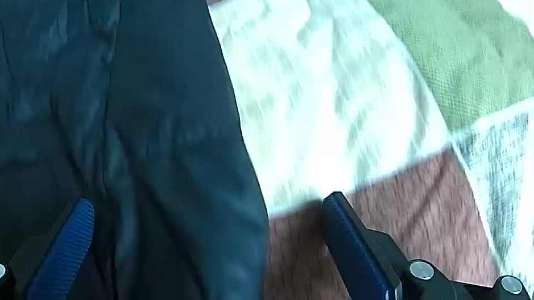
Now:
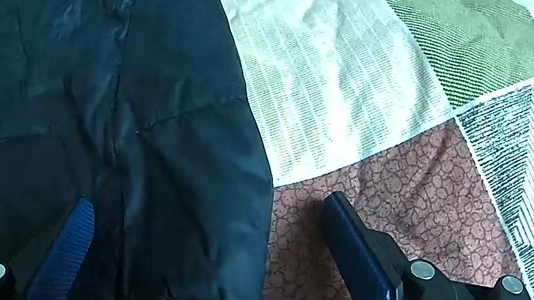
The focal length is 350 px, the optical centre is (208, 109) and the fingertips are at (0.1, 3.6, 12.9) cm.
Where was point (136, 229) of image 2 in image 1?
[131, 264]
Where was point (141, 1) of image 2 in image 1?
[128, 18]
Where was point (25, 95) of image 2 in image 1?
[13, 117]
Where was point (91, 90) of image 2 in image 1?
[79, 116]
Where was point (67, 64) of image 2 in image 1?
[53, 85]
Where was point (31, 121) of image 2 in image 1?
[19, 145]
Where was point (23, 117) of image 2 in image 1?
[11, 141]
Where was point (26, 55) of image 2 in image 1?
[12, 75]
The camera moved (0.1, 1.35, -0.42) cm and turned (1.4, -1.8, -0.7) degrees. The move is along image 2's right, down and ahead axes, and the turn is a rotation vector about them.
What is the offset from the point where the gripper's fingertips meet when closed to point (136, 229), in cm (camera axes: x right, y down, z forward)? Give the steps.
Same point in image 1: (131, 264)
Lens distortion: too large to triangulate
Depth by eye: about 10.1 cm
Right of the camera: about -2.2 cm
Down from the camera: about 3.7 cm
From the fingertips = (right, down, depth) - fingertips = (-2.2, 3.7, 10.1) - (0.1, 3.6, 12.9) = (-2.3, 0.1, -2.8) cm
Is that point where the fingertips would close? maybe
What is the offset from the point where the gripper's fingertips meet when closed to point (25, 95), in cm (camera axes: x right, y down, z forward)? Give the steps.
Same point in image 1: (13, 117)
Lens distortion: too large to triangulate
Depth by eye: about 15.2 cm
Right of the camera: about -8.8 cm
Down from the camera: about -0.7 cm
From the fingertips = (right, down, depth) - fingertips = (-8.8, -0.7, 15.2) - (0.1, 3.6, 12.9) = (-8.9, -4.3, 2.3) cm
Is that point where the fingertips would close? no
